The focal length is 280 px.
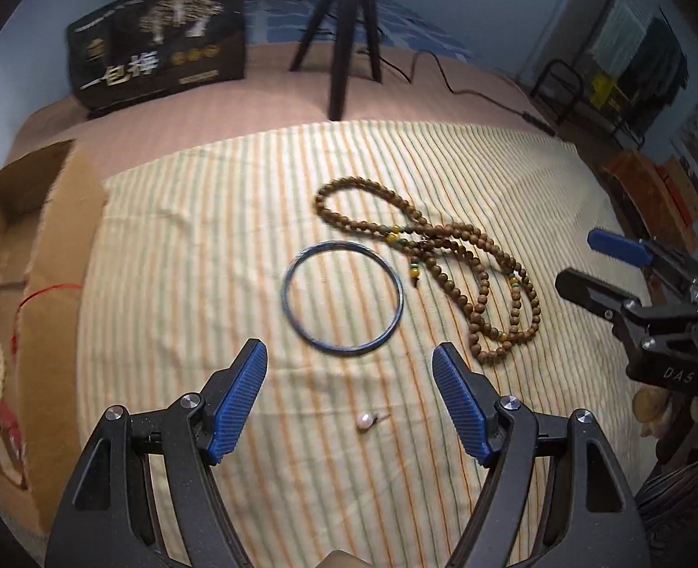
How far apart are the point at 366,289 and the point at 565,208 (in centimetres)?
26.5

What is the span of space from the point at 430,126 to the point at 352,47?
11.4 centimetres

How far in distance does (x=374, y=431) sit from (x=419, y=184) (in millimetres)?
179

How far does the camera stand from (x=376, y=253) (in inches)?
7.04

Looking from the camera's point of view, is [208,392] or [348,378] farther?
[348,378]

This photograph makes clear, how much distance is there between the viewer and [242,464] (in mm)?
116

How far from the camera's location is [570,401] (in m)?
0.16

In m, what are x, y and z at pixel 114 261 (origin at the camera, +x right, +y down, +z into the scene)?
(-0.161, -0.013, 0.143)

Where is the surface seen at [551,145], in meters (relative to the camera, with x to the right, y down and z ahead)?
(0.308, -0.205, 0.306)

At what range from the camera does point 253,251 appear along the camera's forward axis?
0.541 feet

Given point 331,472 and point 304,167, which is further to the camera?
point 304,167

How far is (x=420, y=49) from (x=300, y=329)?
586 mm

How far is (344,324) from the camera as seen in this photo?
0.513ft

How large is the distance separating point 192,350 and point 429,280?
0.15 m

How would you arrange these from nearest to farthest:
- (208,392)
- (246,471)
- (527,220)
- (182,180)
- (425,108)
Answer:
1. (208,392)
2. (246,471)
3. (182,180)
4. (527,220)
5. (425,108)

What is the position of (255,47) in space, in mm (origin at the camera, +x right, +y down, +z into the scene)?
(-141, -353, 296)

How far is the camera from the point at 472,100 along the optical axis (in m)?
0.32

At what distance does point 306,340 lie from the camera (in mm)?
148

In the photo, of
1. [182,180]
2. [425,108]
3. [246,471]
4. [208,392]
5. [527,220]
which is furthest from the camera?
[425,108]

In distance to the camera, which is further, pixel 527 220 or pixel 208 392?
pixel 527 220

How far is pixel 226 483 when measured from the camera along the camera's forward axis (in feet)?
0.36

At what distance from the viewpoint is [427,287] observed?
0.17 meters

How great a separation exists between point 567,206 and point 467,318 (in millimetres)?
224
